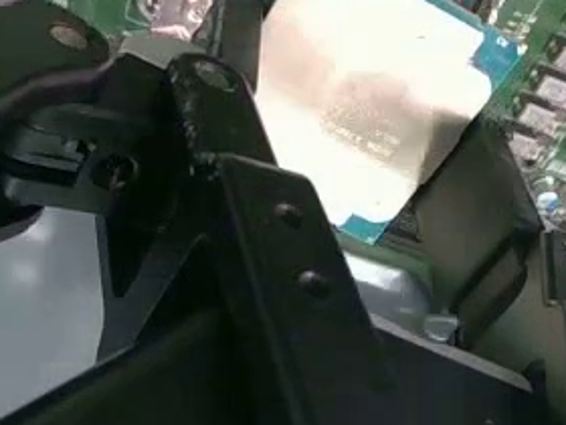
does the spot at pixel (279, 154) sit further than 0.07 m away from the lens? Yes.
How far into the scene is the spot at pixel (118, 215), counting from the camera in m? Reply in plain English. The scene depth at the spot at pixel (118, 215) is 0.114 m.
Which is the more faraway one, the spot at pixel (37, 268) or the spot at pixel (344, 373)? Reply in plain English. Out of the spot at pixel (37, 268) and the spot at pixel (344, 373), the one further from the camera is the spot at pixel (37, 268).
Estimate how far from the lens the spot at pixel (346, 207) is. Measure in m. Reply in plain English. The photo places the spot at pixel (346, 207) at a depth of 0.159 m.
